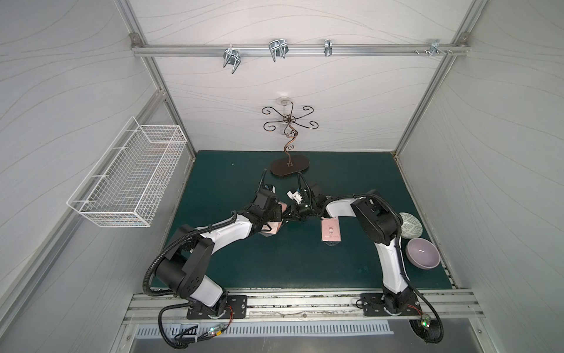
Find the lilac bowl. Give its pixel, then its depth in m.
(417, 251), 0.857 m
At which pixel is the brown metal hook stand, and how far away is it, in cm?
(286, 166), 115.9 cm
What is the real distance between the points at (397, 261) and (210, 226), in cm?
51.8
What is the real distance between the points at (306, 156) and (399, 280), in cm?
73.9
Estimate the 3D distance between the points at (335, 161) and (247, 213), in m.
0.675
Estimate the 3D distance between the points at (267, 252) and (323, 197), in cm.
31.5
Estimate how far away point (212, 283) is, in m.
0.590
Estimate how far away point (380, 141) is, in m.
1.226
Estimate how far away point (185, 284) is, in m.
0.433
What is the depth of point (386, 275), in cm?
64.9
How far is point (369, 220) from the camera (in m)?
0.571
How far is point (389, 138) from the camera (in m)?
1.210
